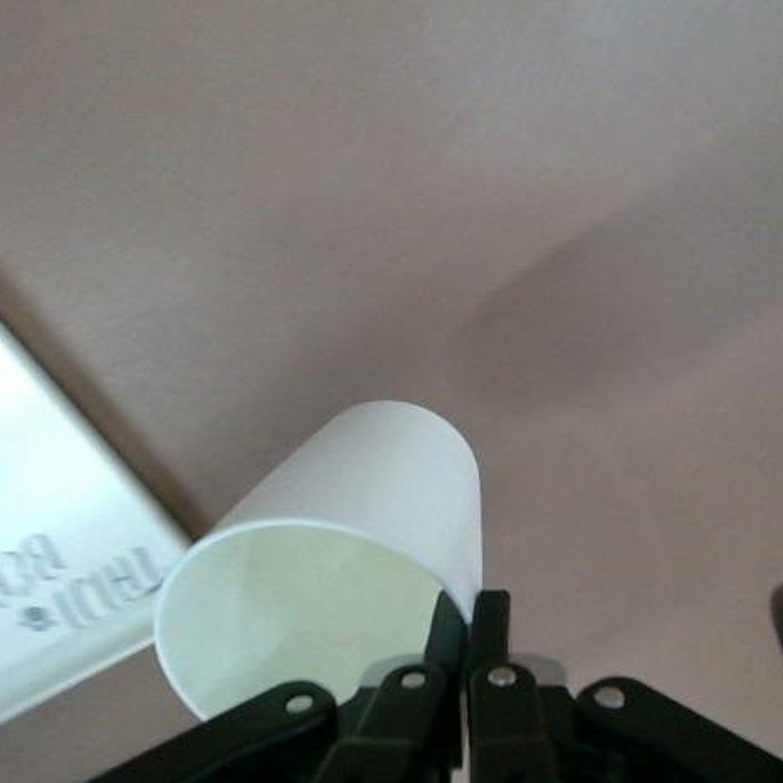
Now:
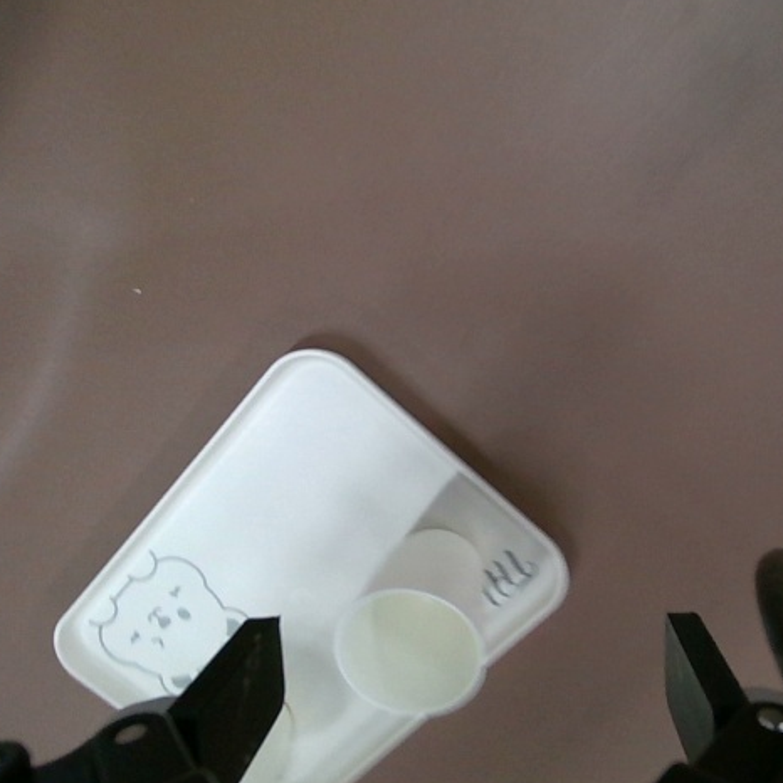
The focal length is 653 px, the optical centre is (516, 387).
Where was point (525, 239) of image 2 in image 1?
[225, 158]
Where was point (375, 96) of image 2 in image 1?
out of view
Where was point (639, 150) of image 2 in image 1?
[400, 86]
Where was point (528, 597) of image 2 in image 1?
[158, 609]
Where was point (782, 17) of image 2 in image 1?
out of view
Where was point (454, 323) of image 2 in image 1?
[108, 243]
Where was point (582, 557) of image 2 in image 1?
hidden
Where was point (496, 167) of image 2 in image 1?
[200, 44]
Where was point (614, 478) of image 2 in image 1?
hidden
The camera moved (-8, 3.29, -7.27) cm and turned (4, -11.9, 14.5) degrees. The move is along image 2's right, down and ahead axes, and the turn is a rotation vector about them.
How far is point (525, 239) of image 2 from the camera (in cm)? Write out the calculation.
In image 1: (225, 158)
Lens distortion: small
Without the rotation = (225, 158) rotated by (-4, 11.9, -14.5) degrees = (341, 278)
Parallax in x = 341 - 525 = -184 px
Pixels from centre = 341 - 516 = -175 px
Depth = (focal length * move right - pixels from centre * move ahead) / parallax = (653 * (-8) - (-175) * (-7.27)) / (-184) = (-5224 - 1272.25) / (-184) = -6496.25 / (-184) = 35.3 cm
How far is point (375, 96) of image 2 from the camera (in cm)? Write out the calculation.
In image 1: out of view, so can't triangulate
Depth by eye ≈ 33.4 cm
